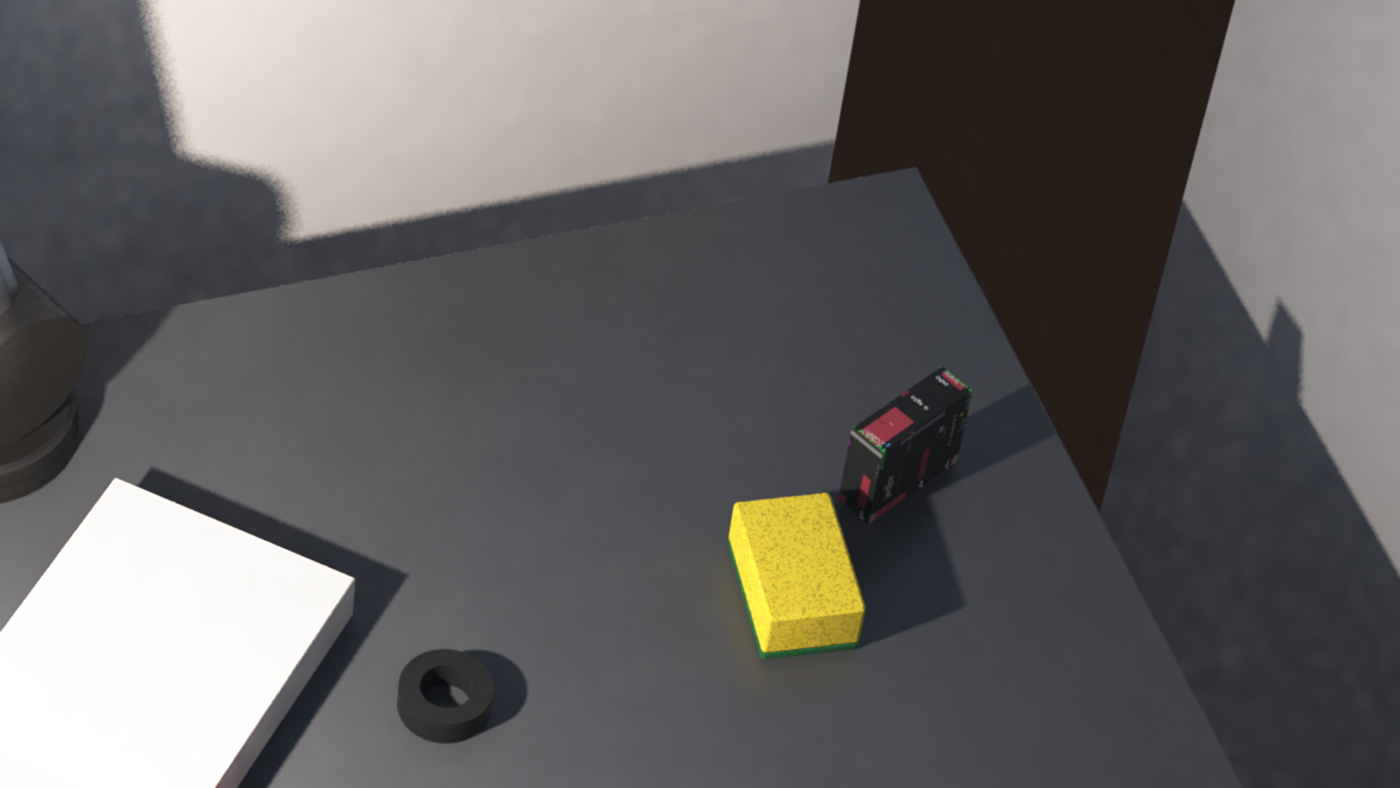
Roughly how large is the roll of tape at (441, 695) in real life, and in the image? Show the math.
True span ≈ 5.6 cm
Opposite edges: (398, 692), (492, 700)
Span in the image = √((492 − 398)² + (700 − 692)²) = 94 px
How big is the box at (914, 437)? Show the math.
True span ≈ 10.0 cm
Opposite edges: (840, 490), (970, 398)
Span in the image = √((970 − 840)² + (490 − 398)²) = 159 px
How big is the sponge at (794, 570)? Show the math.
True span ≈ 10.3 cm
Opposite edges: (774, 498), (818, 652)
Span in the image = √((818 − 774)² + (652 − 498)²) = 160 px
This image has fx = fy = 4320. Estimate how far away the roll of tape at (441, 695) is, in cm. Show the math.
Depth = focal length × true span / span in the image = 4320 × 5.6 / 94 = 257.4 cm
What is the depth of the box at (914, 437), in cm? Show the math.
Depth = focal length × true span / span in the image = 4320 × 10.0 / 159 = 271.7 cm
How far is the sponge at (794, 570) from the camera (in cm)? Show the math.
Depth = focal length × true span / span in the image = 4320 × 10.3 / 160 = 278.1 cm
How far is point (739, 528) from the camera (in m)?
2.667
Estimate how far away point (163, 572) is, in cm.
259.7
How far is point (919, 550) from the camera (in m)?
2.716
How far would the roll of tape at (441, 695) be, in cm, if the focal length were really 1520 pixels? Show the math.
Depth = focal length × true span / span in the image = 1520 × 5.6 / 94 = 90.6 cm
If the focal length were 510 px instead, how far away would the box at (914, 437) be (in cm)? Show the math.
Depth = focal length × true span / span in the image = 510 × 10.0 / 159 = 32.1 cm
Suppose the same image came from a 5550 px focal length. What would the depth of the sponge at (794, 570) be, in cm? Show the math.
Depth = focal length × true span / span in the image = 5550 × 10.3 / 160 = 357.3 cm
